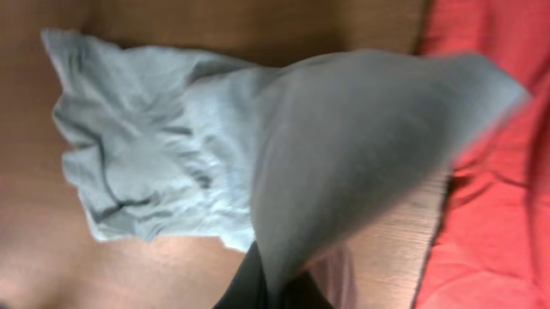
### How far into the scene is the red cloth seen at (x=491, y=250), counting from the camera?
about 19.9 centimetres

